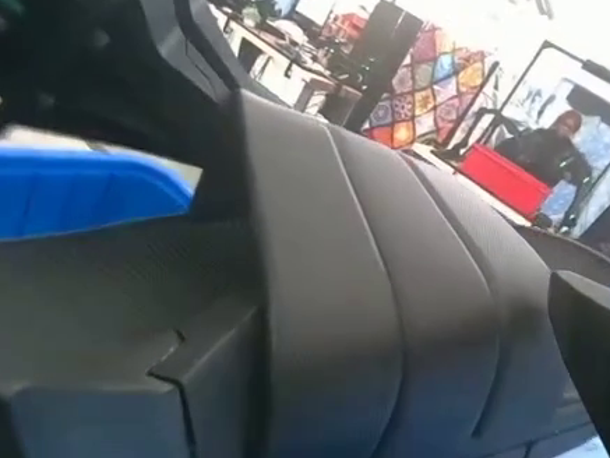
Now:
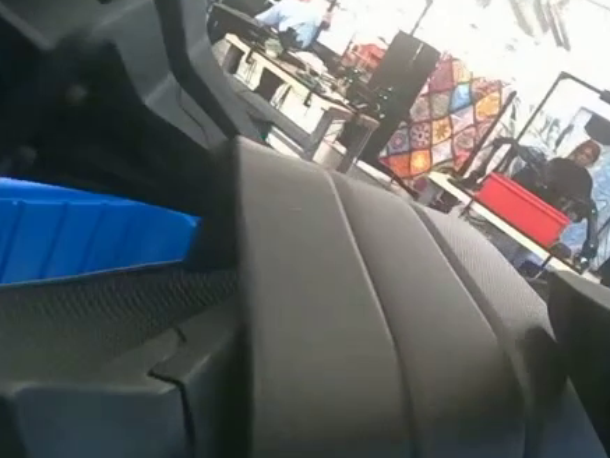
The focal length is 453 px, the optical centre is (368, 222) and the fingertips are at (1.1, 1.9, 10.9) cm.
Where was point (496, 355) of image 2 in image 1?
[488, 308]
